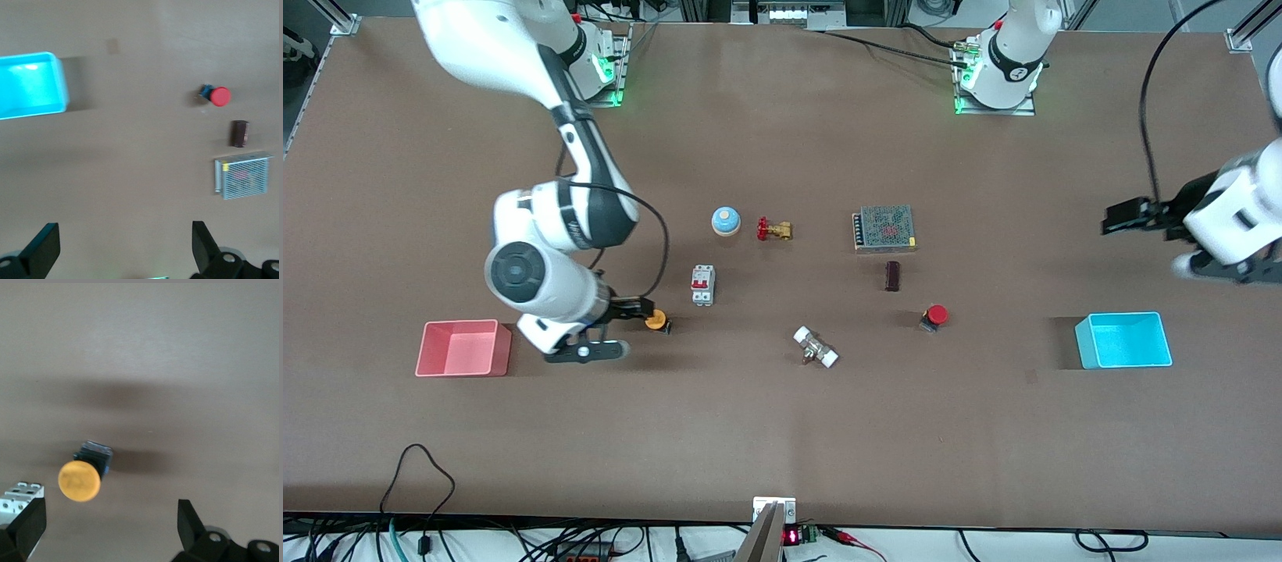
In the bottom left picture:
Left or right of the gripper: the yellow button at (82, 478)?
Easy: left.
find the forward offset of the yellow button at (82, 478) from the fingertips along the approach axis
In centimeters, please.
Roughly 4.0 centimeters ahead of the tips.
